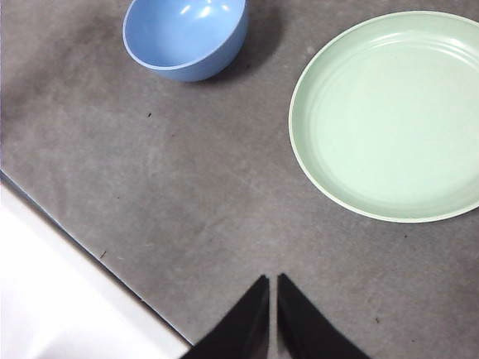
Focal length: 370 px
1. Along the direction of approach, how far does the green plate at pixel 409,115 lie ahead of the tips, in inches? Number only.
9.4
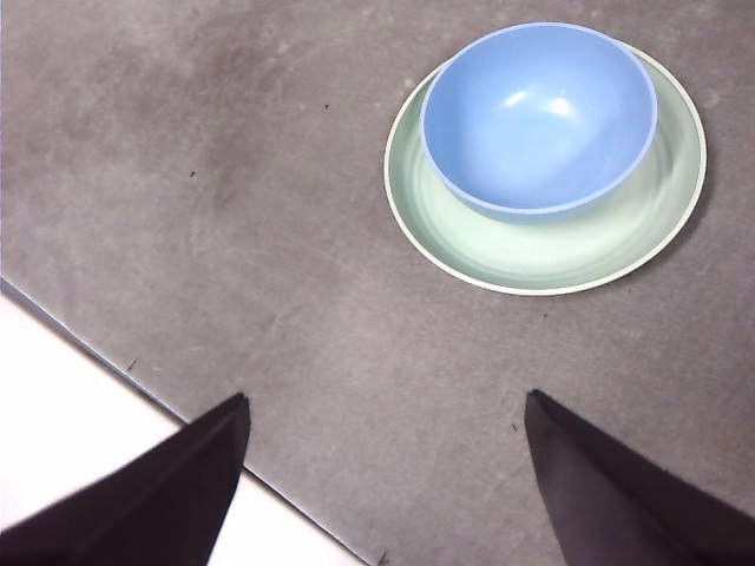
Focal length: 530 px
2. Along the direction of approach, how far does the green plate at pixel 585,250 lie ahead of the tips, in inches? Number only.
8.7
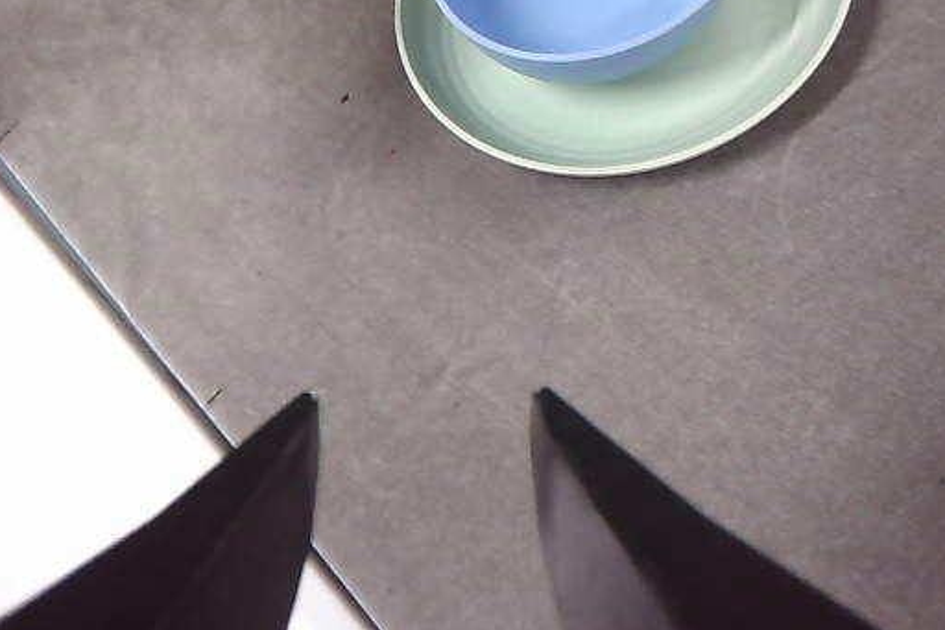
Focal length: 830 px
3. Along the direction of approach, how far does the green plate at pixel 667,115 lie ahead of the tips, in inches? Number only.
9.7
